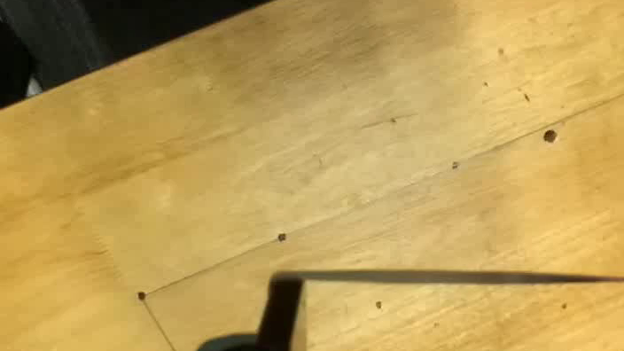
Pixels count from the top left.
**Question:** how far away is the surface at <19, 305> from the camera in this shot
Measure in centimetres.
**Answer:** 44.8 cm.

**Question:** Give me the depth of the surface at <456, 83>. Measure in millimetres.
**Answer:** 429 mm.

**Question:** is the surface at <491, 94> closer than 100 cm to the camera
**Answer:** Yes.

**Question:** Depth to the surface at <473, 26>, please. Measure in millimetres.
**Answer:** 420 mm.

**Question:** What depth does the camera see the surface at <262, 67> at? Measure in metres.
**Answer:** 0.417 m.

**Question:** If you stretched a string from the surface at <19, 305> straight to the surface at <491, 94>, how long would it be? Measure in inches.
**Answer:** 13.7 in.

